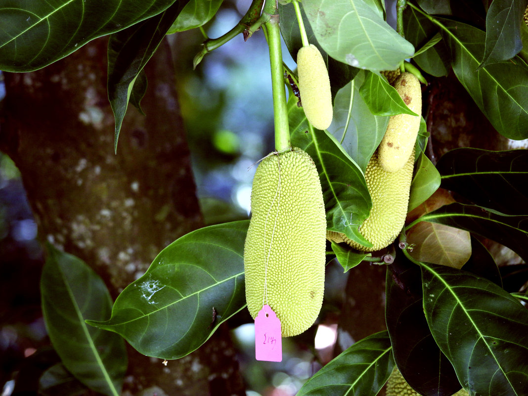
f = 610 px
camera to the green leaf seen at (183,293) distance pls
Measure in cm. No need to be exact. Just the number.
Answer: 62
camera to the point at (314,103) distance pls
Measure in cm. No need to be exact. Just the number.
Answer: 46
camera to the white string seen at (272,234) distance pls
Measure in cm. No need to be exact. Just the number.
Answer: 51
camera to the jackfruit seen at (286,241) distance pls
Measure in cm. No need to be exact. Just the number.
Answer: 50
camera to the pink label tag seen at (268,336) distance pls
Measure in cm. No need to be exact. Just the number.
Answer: 51
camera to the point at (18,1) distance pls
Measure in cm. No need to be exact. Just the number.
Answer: 45
